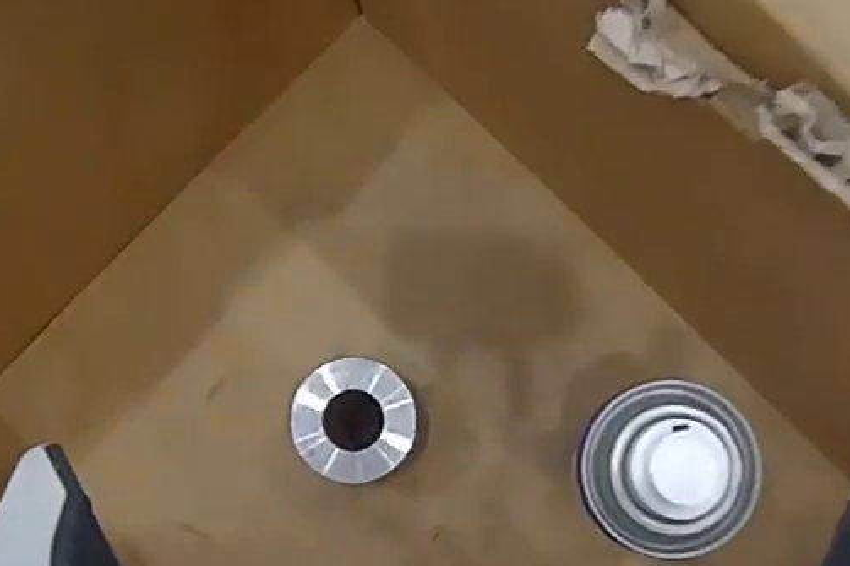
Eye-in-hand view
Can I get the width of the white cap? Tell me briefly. 36 mm wide.
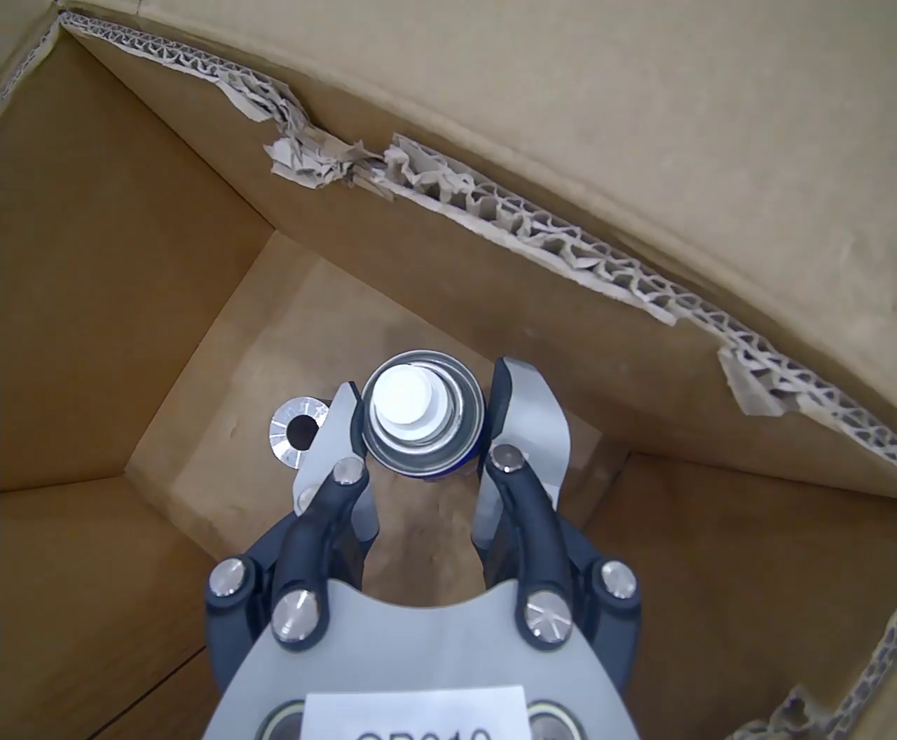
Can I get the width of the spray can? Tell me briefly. 36 mm wide.
